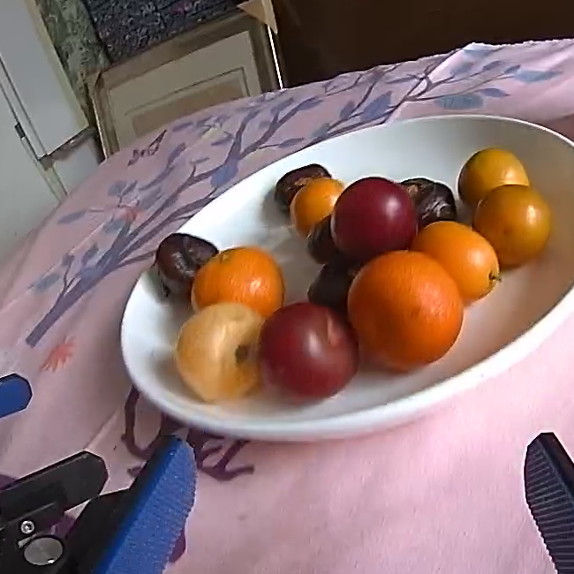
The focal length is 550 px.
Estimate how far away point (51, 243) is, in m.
0.509
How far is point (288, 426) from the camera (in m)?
0.176
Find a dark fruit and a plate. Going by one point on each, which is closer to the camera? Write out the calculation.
Dark fruit: at (306, 342), depth ≈ 20.0 cm
Plate: at (532, 298), depth ≈ 22.6 cm
Comparison: 20.0 < 22.6
Closer: dark fruit
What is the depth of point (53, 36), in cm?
128.8
